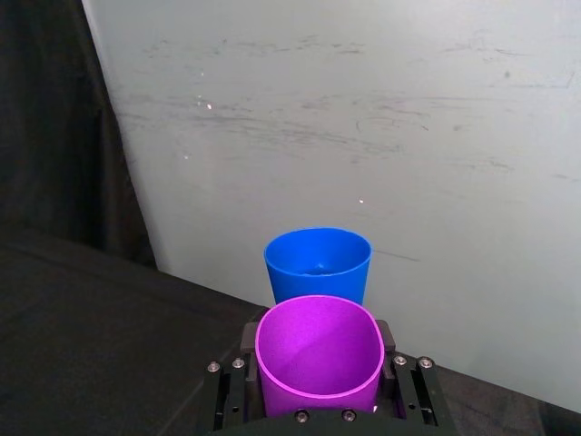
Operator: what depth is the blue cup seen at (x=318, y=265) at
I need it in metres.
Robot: 0.236 m.
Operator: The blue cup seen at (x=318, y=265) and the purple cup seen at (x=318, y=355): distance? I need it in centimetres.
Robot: 8.0 cm.
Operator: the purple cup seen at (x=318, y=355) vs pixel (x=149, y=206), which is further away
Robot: Pixel (x=149, y=206).
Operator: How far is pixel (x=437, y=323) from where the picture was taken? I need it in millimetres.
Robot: 637 mm.
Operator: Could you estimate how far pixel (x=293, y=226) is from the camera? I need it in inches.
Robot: 28.1 in.
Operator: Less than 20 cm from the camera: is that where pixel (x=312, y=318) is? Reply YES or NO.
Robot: YES.
